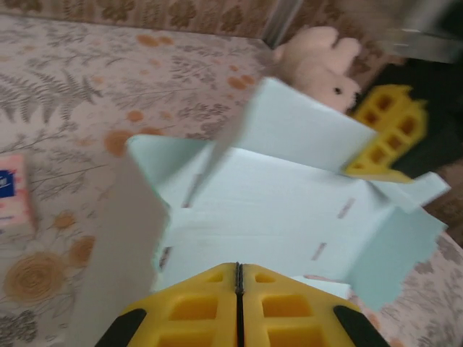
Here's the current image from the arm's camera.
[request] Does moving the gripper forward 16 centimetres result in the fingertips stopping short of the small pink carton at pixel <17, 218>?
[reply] Nope
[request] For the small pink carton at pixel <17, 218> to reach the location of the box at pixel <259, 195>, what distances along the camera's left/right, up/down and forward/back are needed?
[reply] Right: 19.0 centimetres / up: 2.3 centimetres / back: 5.6 centimetres
